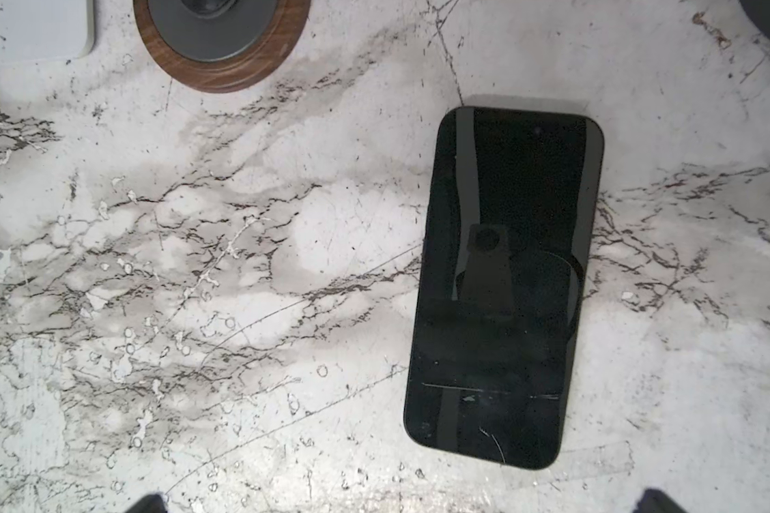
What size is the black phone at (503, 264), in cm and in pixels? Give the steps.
Actual size ≈ 14.5 cm
Opposite edges: (478, 457), (524, 111)
Size in the image = √((524 − 478)² + (457 − 111)²) = 349 px
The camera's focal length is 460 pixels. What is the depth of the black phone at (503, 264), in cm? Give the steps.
Depth = focal length × actual size ÷ size in the image = 460 × 14.5 ÷ 349 = 19.1 cm
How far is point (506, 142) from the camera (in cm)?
20.1
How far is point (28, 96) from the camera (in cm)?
25.3
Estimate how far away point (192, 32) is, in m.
0.223
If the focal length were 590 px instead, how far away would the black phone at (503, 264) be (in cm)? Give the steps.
Depth = focal length × actual size ÷ size in the image = 590 × 14.5 ÷ 349 = 24.5 cm
